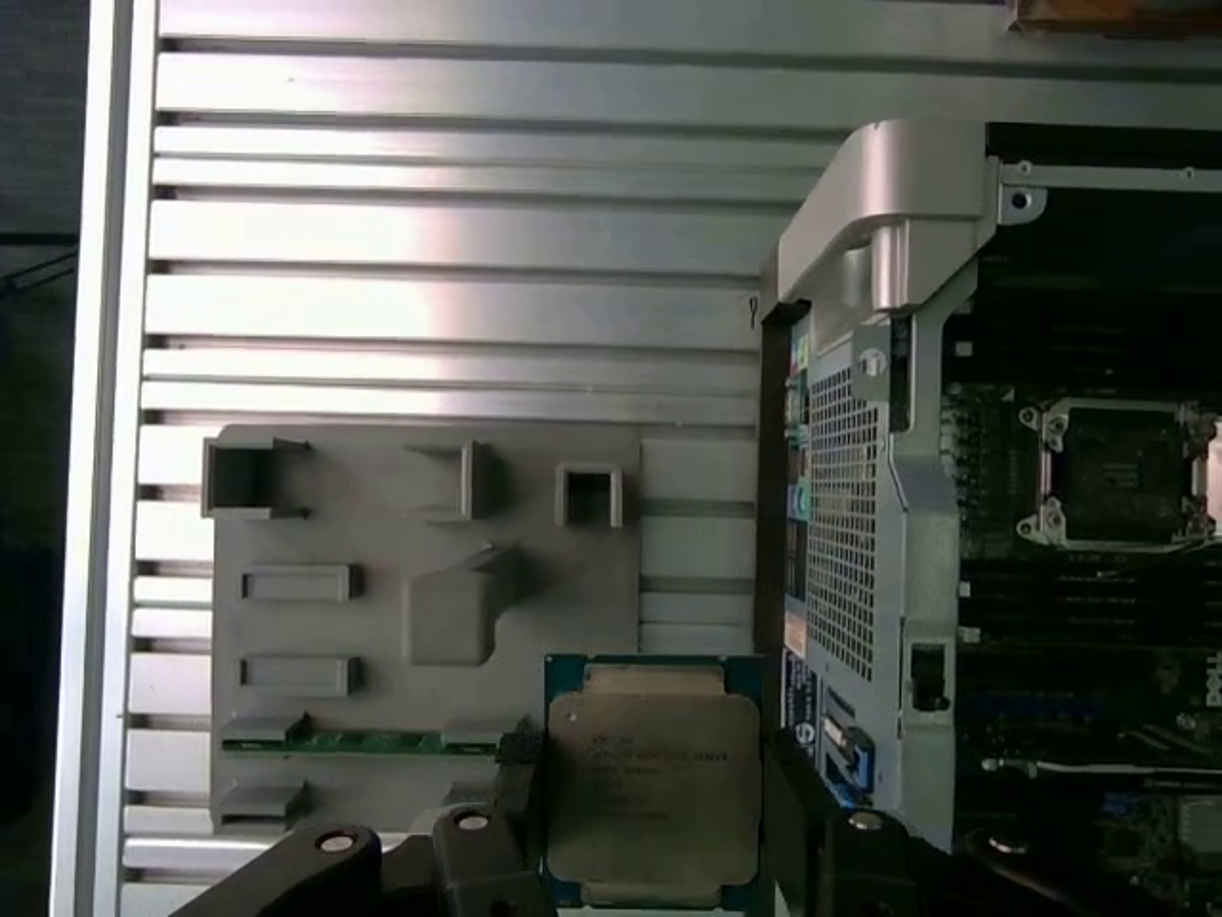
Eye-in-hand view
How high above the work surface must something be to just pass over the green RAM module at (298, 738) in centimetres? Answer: 3.0
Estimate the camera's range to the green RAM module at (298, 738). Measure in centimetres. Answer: 37.0
